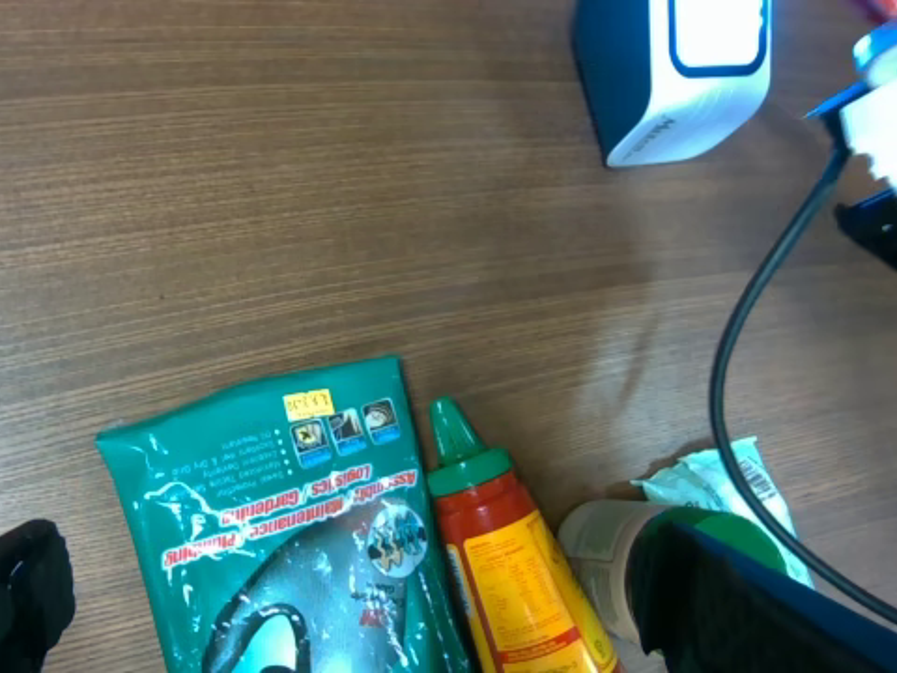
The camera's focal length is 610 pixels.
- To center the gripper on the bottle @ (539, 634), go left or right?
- right
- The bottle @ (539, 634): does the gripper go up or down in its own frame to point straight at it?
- down
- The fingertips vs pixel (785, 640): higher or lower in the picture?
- higher
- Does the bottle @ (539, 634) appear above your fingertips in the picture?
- no
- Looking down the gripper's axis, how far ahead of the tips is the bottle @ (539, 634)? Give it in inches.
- approximately 4.0 in
